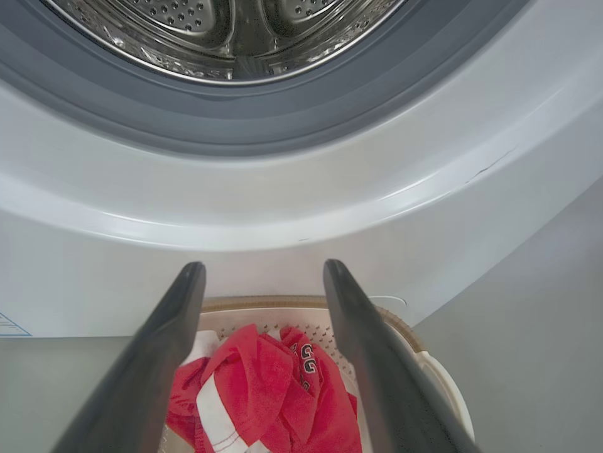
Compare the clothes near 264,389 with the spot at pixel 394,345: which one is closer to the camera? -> That would be the spot at pixel 394,345.
